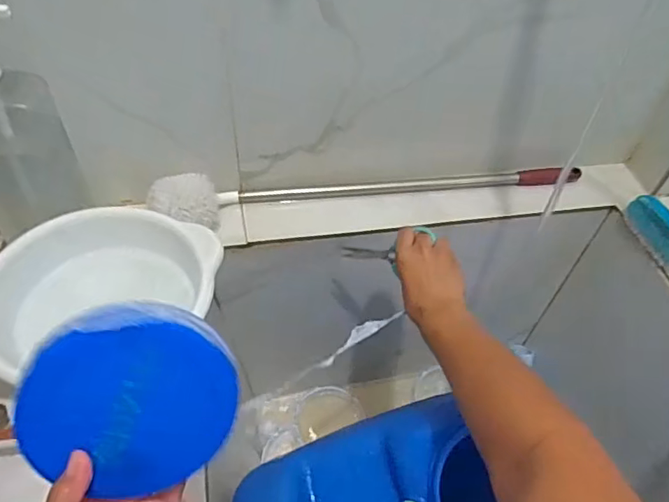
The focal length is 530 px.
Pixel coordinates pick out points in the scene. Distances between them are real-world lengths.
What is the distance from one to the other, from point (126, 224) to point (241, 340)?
0.270m

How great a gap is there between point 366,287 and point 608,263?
1.213ft

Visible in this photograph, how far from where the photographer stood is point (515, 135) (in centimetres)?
72.6

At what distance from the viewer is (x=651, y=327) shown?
69.9cm

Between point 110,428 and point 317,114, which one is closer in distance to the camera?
point 110,428

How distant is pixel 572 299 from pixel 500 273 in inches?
6.29

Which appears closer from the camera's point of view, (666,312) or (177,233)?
(177,233)

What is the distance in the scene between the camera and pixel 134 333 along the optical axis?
30.6 centimetres

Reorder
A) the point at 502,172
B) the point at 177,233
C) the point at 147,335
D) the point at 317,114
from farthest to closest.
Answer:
the point at 502,172
the point at 317,114
the point at 177,233
the point at 147,335

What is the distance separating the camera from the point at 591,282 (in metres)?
0.817

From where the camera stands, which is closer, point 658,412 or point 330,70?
point 330,70

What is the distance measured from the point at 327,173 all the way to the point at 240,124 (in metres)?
0.134

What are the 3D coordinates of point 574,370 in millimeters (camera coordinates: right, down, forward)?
(407, 203, 867)

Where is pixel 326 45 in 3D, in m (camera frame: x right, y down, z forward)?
(-0.008, -0.227, 0.583)

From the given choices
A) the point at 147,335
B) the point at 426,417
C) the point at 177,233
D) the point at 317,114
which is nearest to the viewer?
the point at 147,335

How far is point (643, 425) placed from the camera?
72.1 centimetres

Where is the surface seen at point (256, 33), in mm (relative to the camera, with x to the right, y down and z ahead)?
(-81, -227, 557)

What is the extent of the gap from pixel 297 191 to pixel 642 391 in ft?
1.850

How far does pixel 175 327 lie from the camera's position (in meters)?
0.317

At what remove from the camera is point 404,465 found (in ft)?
1.596

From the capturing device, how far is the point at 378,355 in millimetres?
1018

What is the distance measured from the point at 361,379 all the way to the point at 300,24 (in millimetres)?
673

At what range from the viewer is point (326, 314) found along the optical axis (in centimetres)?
78.3
